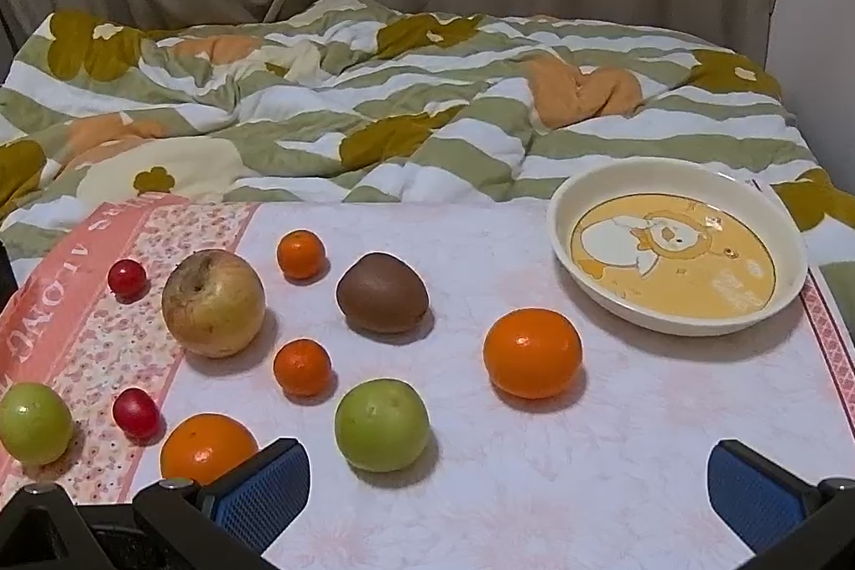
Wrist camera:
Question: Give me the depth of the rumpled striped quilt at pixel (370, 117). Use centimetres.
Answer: 102.0 centimetres.

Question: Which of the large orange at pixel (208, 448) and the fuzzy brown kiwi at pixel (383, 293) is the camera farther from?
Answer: The fuzzy brown kiwi.

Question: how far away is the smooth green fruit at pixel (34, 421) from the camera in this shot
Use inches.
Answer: 11.9 inches.

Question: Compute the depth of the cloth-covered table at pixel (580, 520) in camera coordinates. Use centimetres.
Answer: 32.3 centimetres.

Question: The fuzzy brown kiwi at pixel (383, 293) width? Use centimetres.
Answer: 6.2 centimetres.

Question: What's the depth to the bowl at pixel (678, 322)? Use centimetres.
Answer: 38.3 centimetres.

